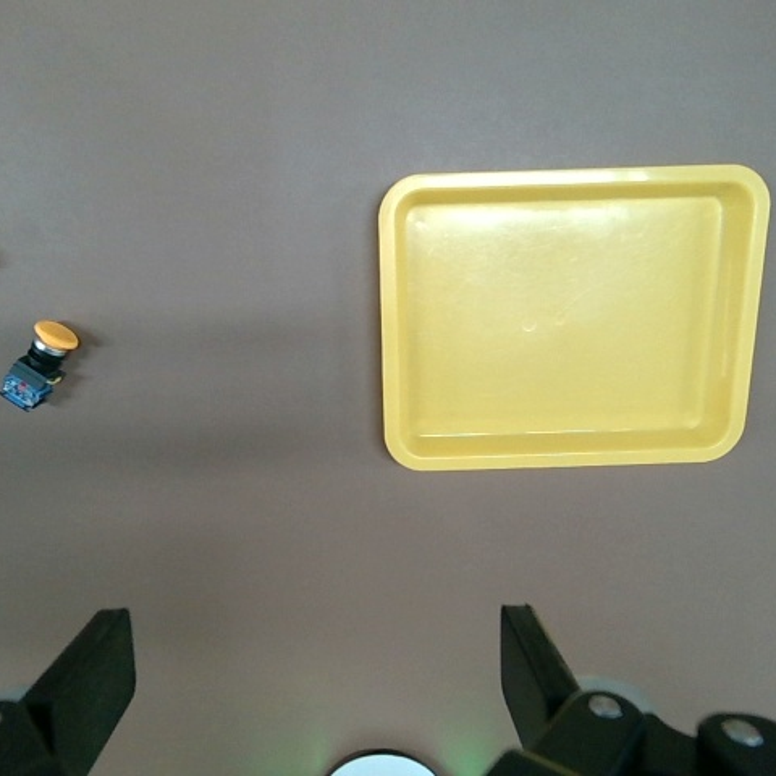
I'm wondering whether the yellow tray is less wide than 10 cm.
No
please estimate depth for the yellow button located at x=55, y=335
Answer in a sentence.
The yellow button located at x=55, y=335 sits 55.6 cm from the camera.
